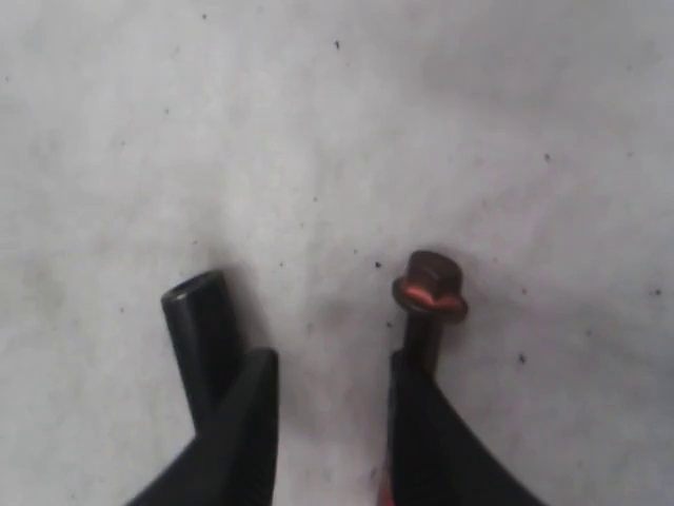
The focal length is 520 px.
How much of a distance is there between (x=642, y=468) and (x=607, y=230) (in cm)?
6.9

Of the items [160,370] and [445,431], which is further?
[160,370]

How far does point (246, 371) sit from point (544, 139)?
0.088 meters

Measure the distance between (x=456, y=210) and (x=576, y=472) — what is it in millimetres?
82

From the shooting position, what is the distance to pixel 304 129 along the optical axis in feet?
0.439

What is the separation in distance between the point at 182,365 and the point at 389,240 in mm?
62

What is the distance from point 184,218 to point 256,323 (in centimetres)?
3.5

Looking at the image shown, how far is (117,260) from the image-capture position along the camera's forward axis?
14.6cm

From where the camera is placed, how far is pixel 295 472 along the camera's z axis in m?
0.157

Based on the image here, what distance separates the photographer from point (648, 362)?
0.459ft

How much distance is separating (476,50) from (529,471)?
0.375 feet

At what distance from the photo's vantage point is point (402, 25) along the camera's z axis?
0.407ft

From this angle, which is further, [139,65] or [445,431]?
[139,65]

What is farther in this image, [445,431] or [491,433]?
[491,433]

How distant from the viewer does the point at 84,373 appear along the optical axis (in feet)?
0.505

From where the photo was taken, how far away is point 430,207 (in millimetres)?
138

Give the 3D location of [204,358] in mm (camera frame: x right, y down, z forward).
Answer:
(-33, 32, 132)

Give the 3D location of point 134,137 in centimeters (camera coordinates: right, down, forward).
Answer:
(-5.2, -2.4, 13.6)

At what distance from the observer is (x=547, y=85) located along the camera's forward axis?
125 mm

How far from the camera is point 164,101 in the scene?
13.3cm

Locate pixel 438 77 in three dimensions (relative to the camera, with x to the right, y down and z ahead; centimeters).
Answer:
(2.4, -3.7, 12.7)
